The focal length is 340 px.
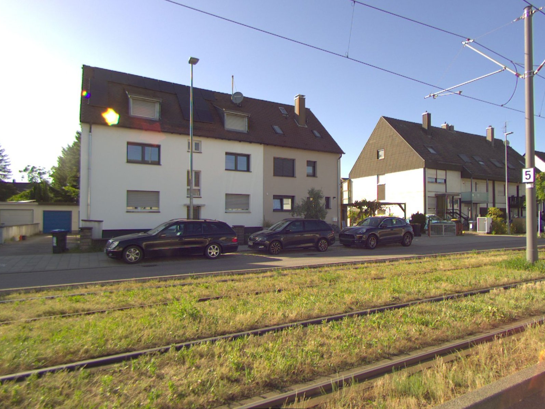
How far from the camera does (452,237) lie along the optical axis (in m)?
21.8

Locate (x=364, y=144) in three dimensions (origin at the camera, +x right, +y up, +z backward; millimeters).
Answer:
(11230, 7014, -40527)

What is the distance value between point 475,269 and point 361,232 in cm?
825

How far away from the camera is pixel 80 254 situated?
41.6 ft

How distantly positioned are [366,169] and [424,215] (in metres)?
12.6

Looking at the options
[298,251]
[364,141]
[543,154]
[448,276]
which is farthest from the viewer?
[543,154]

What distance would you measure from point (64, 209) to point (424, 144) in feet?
124

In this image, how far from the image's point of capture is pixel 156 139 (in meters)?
21.3

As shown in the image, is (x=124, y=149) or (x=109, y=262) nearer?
(x=109, y=262)

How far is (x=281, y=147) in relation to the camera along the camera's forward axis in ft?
84.2

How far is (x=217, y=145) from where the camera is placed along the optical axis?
23233mm

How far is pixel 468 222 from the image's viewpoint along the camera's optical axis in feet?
98.4

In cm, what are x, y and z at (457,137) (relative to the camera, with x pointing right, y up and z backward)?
(2369, 824, -4231)

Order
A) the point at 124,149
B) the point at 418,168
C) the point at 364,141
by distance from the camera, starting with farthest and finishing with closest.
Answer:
the point at 364,141, the point at 418,168, the point at 124,149

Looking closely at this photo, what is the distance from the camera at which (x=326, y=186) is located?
27.5 metres

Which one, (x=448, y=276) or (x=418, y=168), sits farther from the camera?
(x=418, y=168)

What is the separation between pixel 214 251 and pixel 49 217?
27.6m

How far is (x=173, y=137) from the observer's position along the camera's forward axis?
21825 mm

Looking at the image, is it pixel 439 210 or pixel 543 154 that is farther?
pixel 543 154

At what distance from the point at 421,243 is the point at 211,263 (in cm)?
1292

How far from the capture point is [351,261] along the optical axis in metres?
10.3

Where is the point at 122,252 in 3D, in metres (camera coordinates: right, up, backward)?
(-5.11, -1.58, -11.57)

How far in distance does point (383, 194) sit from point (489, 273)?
1216 inches
